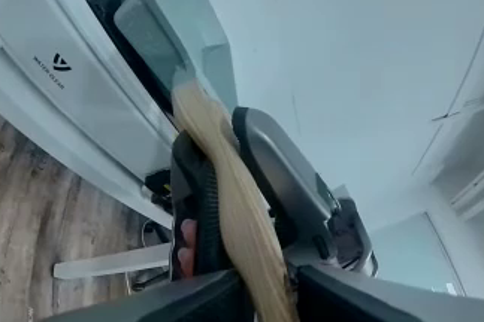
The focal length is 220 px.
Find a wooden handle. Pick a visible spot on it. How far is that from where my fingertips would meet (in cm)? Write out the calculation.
Where the fingertips would meet: pixel (281, 263), depth ≈ 11.0 cm
Wooden handle: pixel (253, 246), depth ≈ 9.1 cm
Forward = object depth - fingertip depth = 9.1 - 11.0 = -1.9 cm
Right of the fingertips ≈ -1.3 cm
Down from the fingertips ≈ -1.7 cm
Total distance = √(forward² + right² + down²) = √((-1.9)² + (-1.3)² + (-1.7)²) = 2.9 cm
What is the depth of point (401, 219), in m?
2.334
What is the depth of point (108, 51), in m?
0.129
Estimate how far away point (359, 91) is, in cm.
102.8
